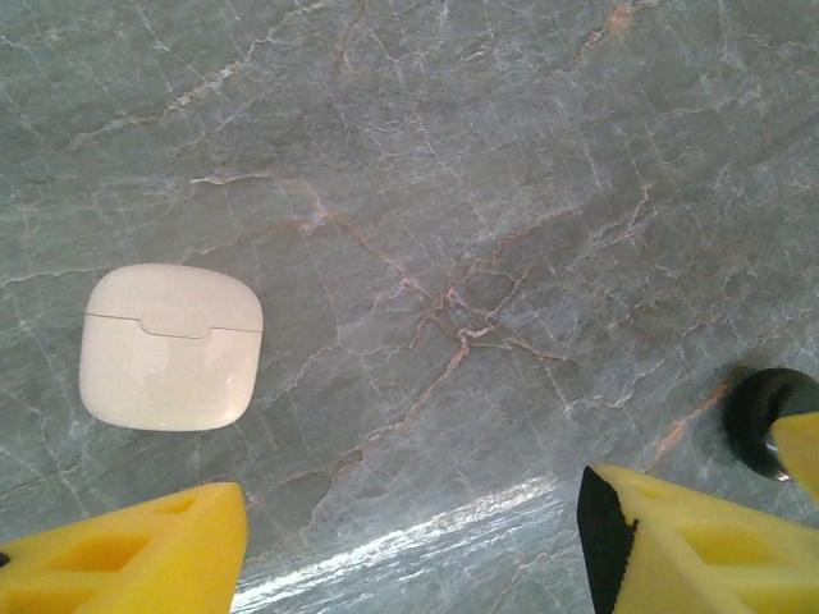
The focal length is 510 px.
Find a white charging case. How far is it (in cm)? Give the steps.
Location: (172, 347)
Endpoints: (161, 430), (180, 265)
Size in the image = √((180 − 161)² + (430 − 265)²) = 166 px
Real size ≈ 4.5 cm
Distance = focal length × real size ÷ size in the image = 510 × 4.5 ÷ 166 = 13.8 cm
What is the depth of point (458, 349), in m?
0.182
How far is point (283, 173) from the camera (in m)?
0.163
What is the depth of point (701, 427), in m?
0.221
